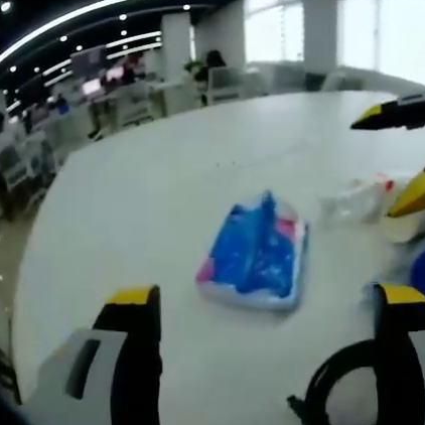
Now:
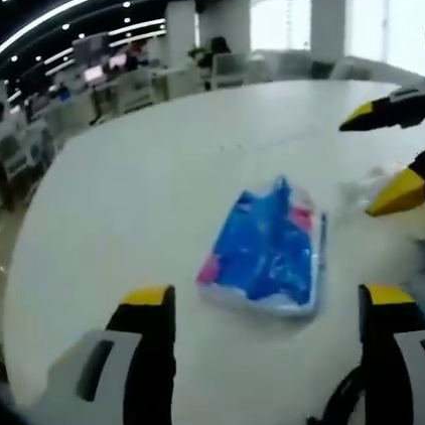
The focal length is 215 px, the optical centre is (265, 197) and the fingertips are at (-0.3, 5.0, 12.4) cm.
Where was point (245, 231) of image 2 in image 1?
[236, 238]
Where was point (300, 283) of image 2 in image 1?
[283, 280]
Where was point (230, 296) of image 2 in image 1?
[224, 292]
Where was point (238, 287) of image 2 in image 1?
[231, 284]
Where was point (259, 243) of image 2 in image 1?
[248, 248]
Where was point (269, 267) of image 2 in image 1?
[257, 267]
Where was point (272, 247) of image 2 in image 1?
[259, 251]
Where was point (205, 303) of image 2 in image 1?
[203, 298]
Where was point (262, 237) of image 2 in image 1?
[250, 243]
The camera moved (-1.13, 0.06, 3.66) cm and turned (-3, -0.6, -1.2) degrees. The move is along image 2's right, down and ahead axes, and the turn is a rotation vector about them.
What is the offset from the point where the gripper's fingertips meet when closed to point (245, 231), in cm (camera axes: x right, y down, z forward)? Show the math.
In image 1: (236, 238)
Lens distortion: small
Corrected for the turn = (236, 238) rotated by (3, 0.6, 1.2) degrees = (238, 226)
Disparity in x = 238 − 245 = -7 px, too small to triangulate
Depth by eye ≈ 19.3 cm
Right of the camera = (x − centre x) × depth / focal length = (245 − 265) × 19.3 / 215 = -1.8 cm
Down from the camera = (y − centre y) × depth / focal length = (231 − 197) × 19.3 / 215 = 3.1 cm
Offset = (right, down, depth) − fingertips = (-1.8, 3.1, 19.3) − (-0.3, 5.0, 12.4) = (-1.5, -1.9, 6.9) cm
Between the fingers? no
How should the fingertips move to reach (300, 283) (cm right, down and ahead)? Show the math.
In image 1: (283, 280)
Lens distortion: too large to triangulate
Depth by eye ≈ 16.7 cm
Right of the camera ≈ 2.9 cm
Down from the camera ≈ 7.2 cm
Offset = (right, down, depth) − fingertips = (2.9, 7.2, 16.7) − (-0.3, 5.0, 12.4) = (3.2, 2.2, 4.3) cm
Between the fingers? no
